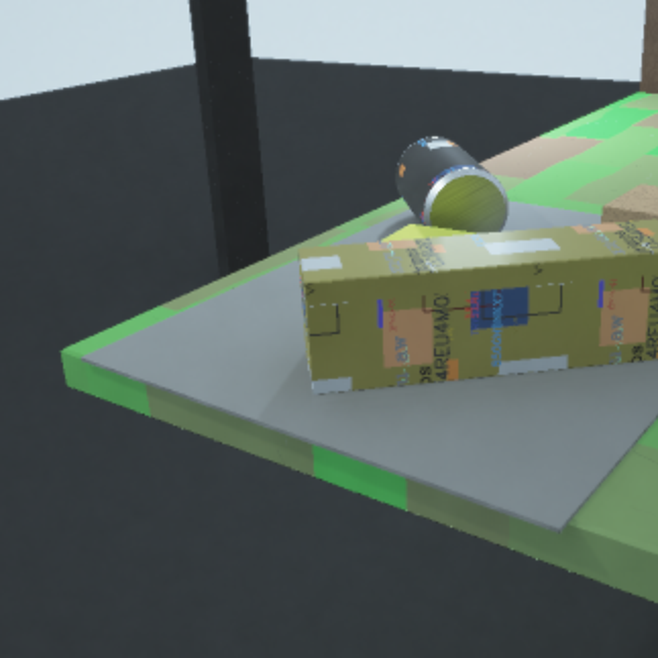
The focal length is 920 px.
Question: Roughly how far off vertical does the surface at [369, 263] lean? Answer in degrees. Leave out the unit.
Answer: 90

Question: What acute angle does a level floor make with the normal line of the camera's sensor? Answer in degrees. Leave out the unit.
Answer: 24

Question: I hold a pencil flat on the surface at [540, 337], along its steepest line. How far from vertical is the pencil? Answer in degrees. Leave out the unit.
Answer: 0

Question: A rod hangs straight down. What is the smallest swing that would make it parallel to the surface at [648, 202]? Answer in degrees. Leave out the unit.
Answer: 89

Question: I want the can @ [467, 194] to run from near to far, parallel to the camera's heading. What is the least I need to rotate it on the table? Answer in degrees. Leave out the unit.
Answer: 5

